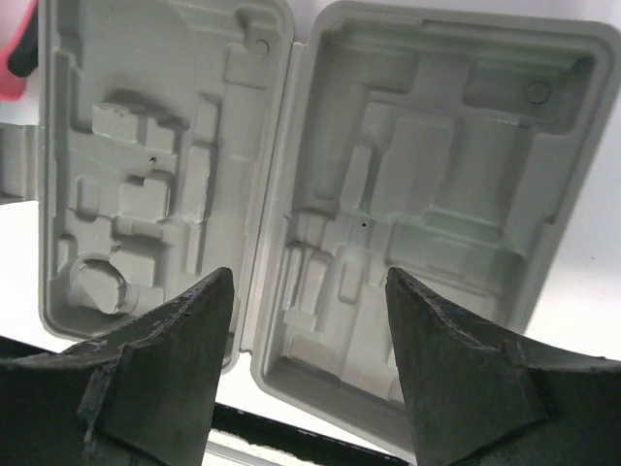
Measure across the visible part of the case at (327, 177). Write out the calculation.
Physical span ≈ 25.7 cm
Endpoints: (41, 75), (551, 258)
Apparent span = √((551 − 41)² + (258 − 75)²) = 542 px
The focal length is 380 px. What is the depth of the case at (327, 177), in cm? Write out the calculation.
Depth = focal length × physical span / apparent span = 380 × 25.7 / 542 = 18.0 cm
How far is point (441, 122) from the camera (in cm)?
16.5
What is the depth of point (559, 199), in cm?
14.5
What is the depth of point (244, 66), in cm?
18.9
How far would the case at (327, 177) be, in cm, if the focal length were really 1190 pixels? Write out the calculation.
Depth = focal length × physical span / apparent span = 1190 × 25.7 / 542 = 56.4 cm
